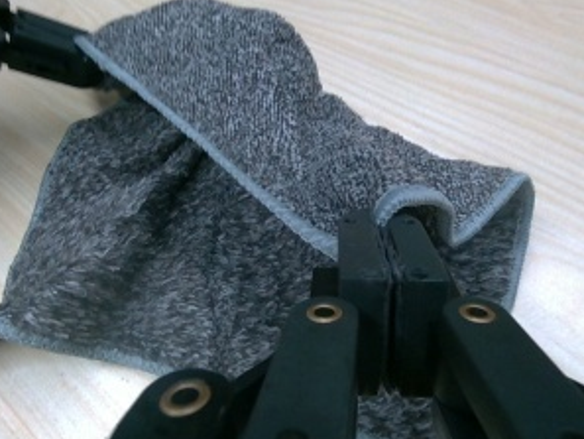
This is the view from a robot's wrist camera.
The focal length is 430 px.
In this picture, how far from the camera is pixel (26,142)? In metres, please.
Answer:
0.264 metres
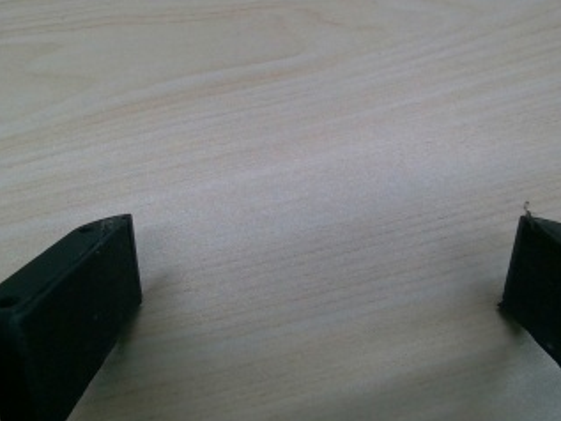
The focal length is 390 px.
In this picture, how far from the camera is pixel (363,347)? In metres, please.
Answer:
0.093 metres
